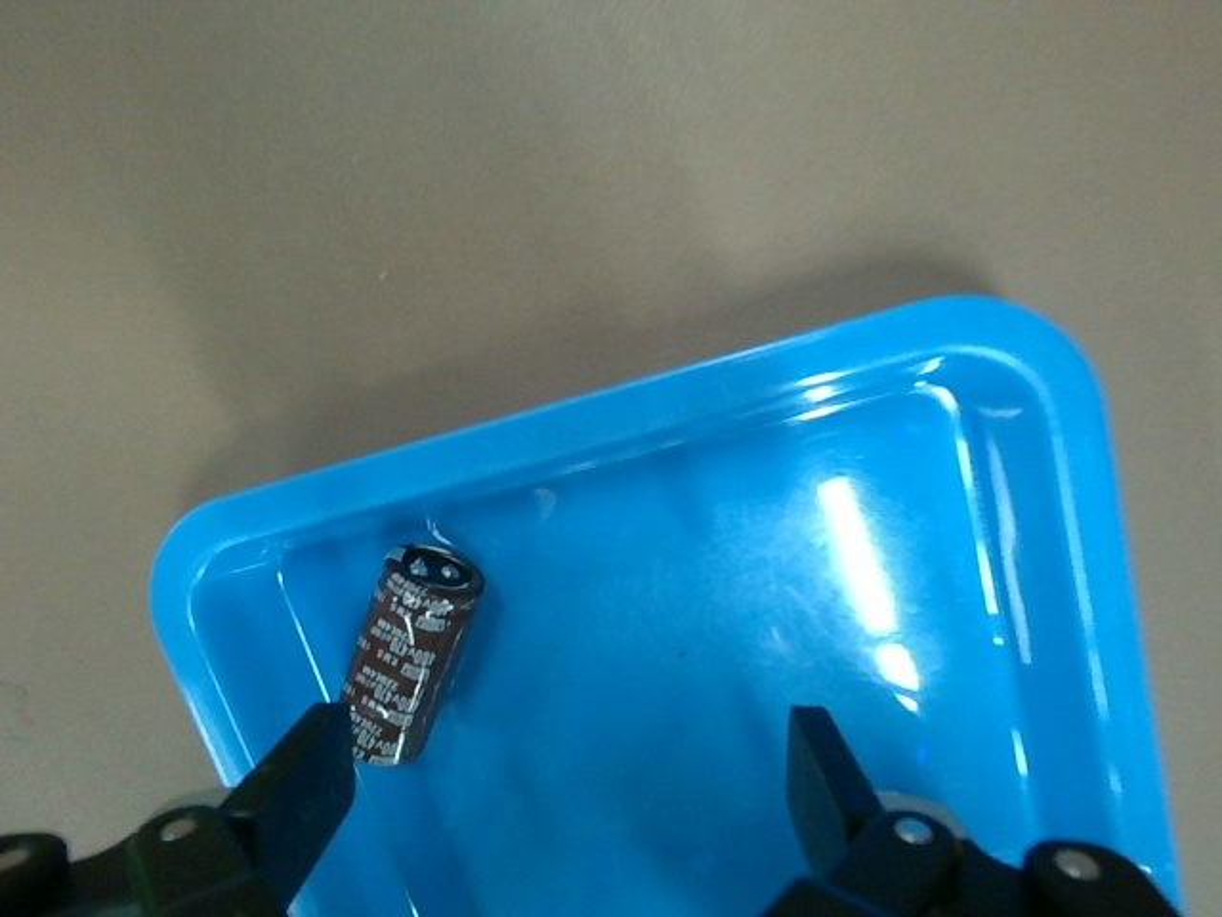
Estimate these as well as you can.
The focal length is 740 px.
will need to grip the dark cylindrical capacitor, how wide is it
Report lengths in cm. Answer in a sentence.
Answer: A gripper closing on the dark cylindrical capacitor needs an opening of about 2.7 cm.
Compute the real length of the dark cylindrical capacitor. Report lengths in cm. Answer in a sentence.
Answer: The estimated length of the dark cylindrical capacitor is 6.6 cm.
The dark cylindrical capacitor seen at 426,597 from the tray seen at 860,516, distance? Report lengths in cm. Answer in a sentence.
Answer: The Euclidean distance from the dark cylindrical capacitor seen at 426,597 to the tray seen at 860,516 measures 12.6 cm.
